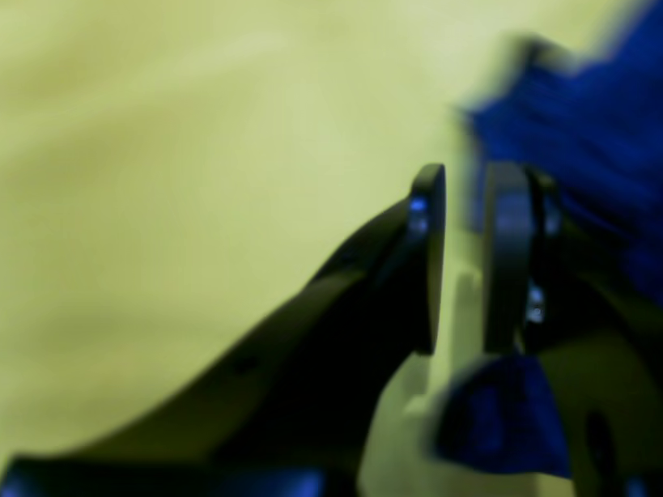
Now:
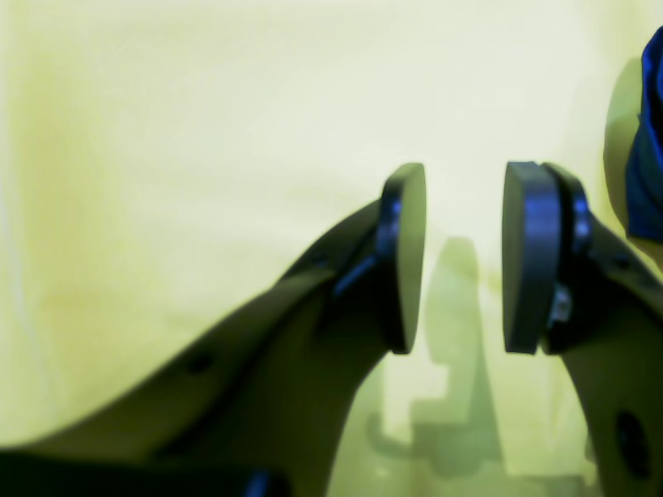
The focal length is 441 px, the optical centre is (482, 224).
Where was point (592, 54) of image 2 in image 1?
[328, 112]
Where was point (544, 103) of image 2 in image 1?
[296, 170]
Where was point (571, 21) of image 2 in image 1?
[300, 90]
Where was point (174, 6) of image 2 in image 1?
out of view
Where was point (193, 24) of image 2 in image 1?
out of view
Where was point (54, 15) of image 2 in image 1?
out of view
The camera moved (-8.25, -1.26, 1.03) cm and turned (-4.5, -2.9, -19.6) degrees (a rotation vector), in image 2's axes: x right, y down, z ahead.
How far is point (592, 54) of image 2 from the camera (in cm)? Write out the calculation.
Same point in image 1: (328, 112)
Lens distortion: small
With the camera's turn undone = (328, 112) rotated by (4.5, 2.9, 19.6) degrees = (401, 34)
Parallax in x = 401 - 592 = -191 px
Pixels from centre = 401 - 482 = -81 px
Depth = (focal length × move right - pixels from centre × move ahead) / parallax = (441 × (-8.25) - (-81) × 1.03) / (-191) = (-3638.25 - (-83.43)) / (-191) = -3554.82 / (-191) = 18.6 cm
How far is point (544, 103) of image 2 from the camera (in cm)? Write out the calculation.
Same point in image 1: (296, 170)
Lens distortion: small
With the camera's turn undone = (296, 170) rotated by (4.5, 2.9, 19.6) degrees = (353, 81)
Parallax in x = 353 - 544 = -191 px
Pixels from centre = 353 - 482 = -129 px
Depth = (focal length × move right - pixels from centre × move ahead) / parallax = (441 × (-8.25) - (-129) × 1.03) / (-191) = (-3638.25 - (-132.87)) / (-191) = -3505.38 / (-191) = 18.4 cm
